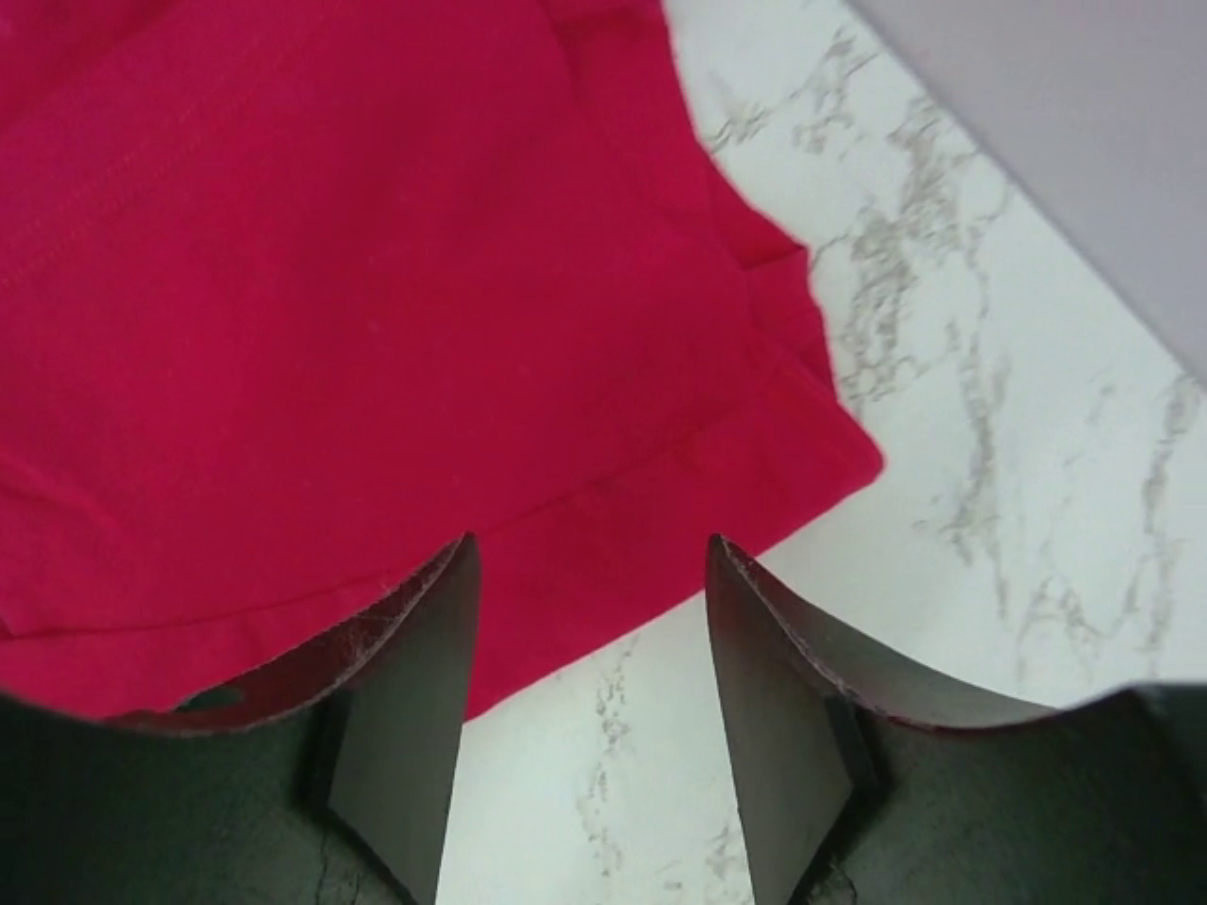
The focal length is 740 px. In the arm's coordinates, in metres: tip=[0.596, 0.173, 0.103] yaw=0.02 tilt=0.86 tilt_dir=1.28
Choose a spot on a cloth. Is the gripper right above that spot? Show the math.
Cloth: at (374, 281)
Spot straight below the gripper: (509, 511)
Offset right in the picture ≈ -0.038 m
Offset up in the picture ≈ 0.065 m
Picture right, in the arm's axes = (cos(yaw), sin(yaw)) = (cos(0.02), sin(0.02)) = (1.000, 0.020)
Picture up, in the arm's axes = (-sin(yaw), cos(yaw)) = (-0.020, 1.000)
Move = offset right × picture right + offset up × picture up = -0.038 × (1.000, 0.020) + 0.065 × (-0.020, 1.000) = (-0.039, 0.064) m
New position = tip + move = (0.596, 0.173) + (-0.039, 0.064) = (0.557, 0.237) m
Length of the move = √((-0.039)² + 0.064²) = 0.075 m
Lined up (within 0.02 m)? 0.075 ≥ 0.02, so no
